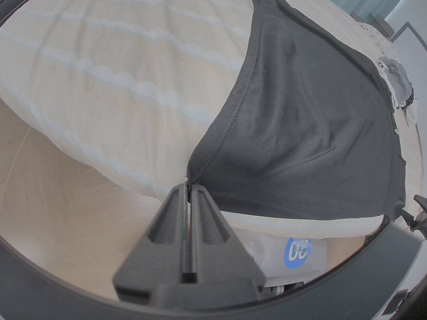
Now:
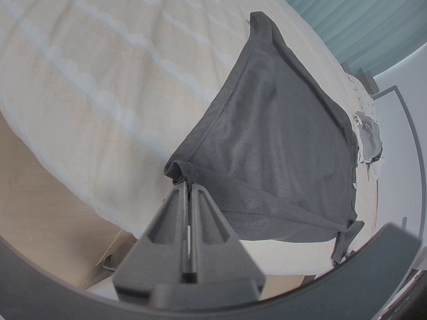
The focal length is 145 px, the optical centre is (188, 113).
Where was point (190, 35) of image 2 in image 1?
[201, 18]
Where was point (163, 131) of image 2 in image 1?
[206, 103]
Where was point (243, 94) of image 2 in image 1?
[266, 56]
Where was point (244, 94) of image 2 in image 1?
[268, 56]
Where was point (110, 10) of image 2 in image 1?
[122, 17]
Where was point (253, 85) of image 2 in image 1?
[273, 46]
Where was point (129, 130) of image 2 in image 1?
[175, 108]
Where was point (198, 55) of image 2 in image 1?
[214, 33]
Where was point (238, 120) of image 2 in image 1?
[270, 79]
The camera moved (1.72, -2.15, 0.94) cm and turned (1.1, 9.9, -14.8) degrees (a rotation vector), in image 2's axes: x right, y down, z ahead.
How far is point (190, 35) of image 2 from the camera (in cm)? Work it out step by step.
Same point in image 1: (201, 18)
Lens distortion: too large to triangulate
Depth ~ 19.1 cm
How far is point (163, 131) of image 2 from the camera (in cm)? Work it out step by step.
Same point in image 1: (206, 103)
Lens distortion: small
With the camera's turn undone = (206, 103) rotated by (-1.1, -9.9, 14.8) degrees = (183, 108)
Parallax in y = 108 - 131 = -23 px
Pixels from centre = 108 - 113 = -5 px
Depth = (focal length * move down - pixels from centre * move ahead) / parallax = (145 * (-2.15) - (-5) * 0.94) / (-23) = (-311.75 - (-4.7)) / (-23) = -307.05 / (-23) = 13.3 cm
